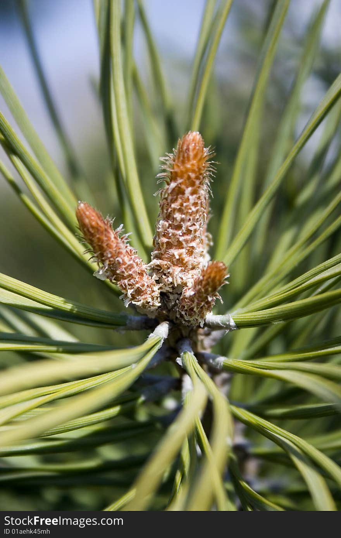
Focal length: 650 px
farther one between pixel <190, 170> and pixel <126, 1> - pixel <126, 1>
direct distance pixel <202, 307>–the young pine cone seen at <182, 215> - 0.6 inches
distance pixel <126, 1> to pixel <185, 341> - 2.4 inches
lens-to-young pine cone seen at <182, 215> distance - 3.9 inches
estimated depth of pixel <202, 307> - 3.9 inches
